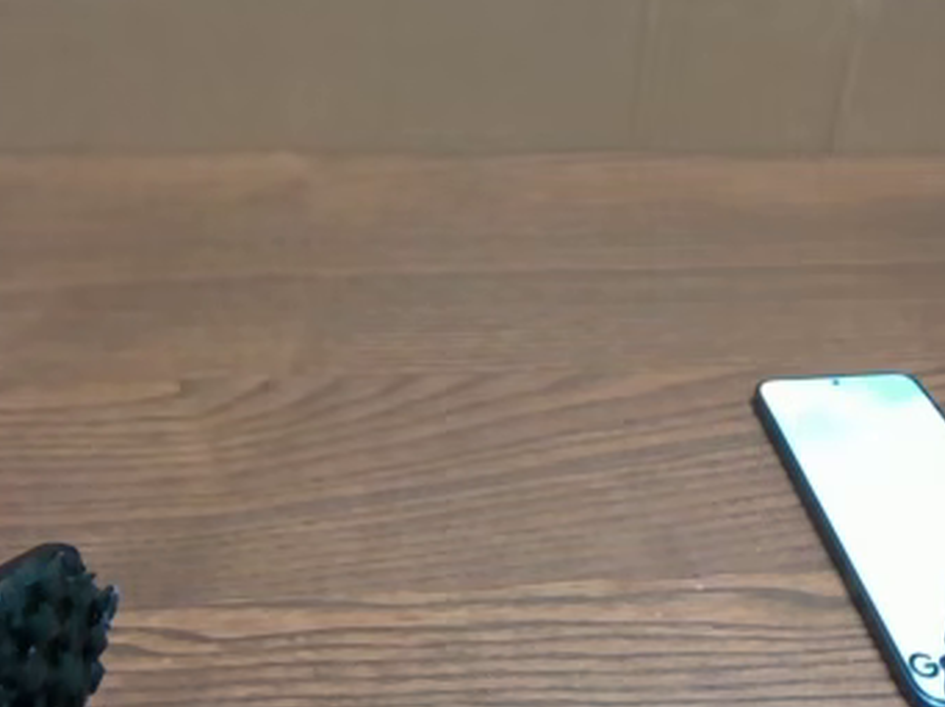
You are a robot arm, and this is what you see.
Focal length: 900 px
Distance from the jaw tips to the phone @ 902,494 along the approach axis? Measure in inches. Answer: 7.8 inches.
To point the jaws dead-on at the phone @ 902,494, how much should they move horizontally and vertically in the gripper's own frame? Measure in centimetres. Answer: 13.8 centimetres right, then 15.1 centimetres down.
